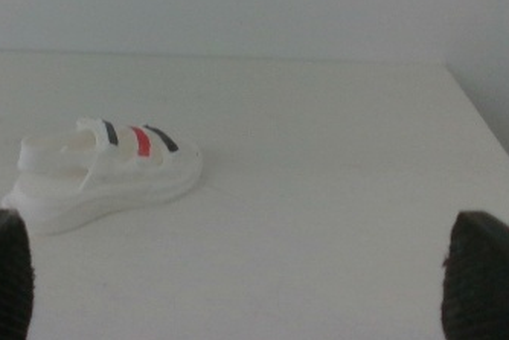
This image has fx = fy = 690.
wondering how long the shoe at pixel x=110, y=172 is 11.8cm
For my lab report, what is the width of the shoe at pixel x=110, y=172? 6.3cm
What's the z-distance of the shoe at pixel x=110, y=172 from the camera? 42.4cm
